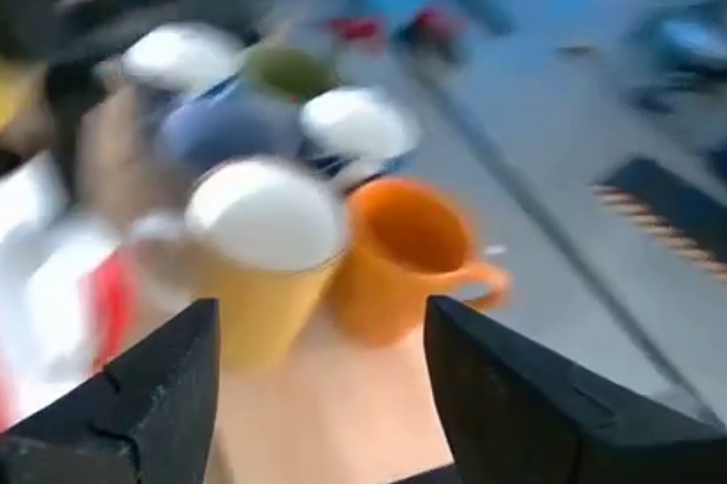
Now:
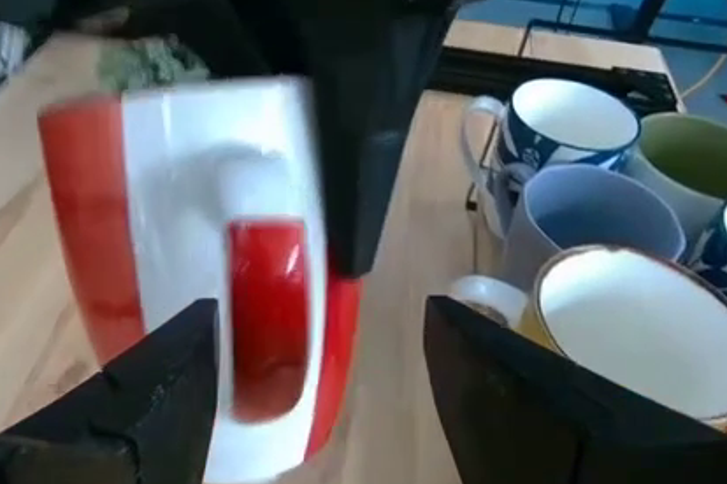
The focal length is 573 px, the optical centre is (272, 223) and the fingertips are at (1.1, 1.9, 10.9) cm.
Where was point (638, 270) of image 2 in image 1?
[256, 176]
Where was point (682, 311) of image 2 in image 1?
[289, 197]
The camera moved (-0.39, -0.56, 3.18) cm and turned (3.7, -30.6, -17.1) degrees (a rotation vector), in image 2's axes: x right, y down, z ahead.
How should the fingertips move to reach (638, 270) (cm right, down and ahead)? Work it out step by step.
Same point in image 1: (256, 176)
Lens distortion: too large to triangulate
Depth by eye ≈ 27.6 cm
Right of the camera ≈ 17.8 cm
Down from the camera ≈ 2.3 cm
From the fingertips = (right, down, depth) − fingertips = (17.8, 2.3, 27.6) − (1.1, 1.9, 10.9) = (16.7, 0.4, 16.7) cm
Between the fingers? no
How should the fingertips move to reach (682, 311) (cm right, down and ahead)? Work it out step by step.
Same point in image 1: (289, 197)
Lens distortion: too large to triangulate
Depth by eye ≈ 26.1 cm
Right of the camera ≈ 18.9 cm
Down from the camera ≈ 4.1 cm
From the fingertips = (right, down, depth) − fingertips = (18.9, 4.1, 26.1) − (1.1, 1.9, 10.9) = (17.8, 2.2, 15.2) cm
Between the fingers? no
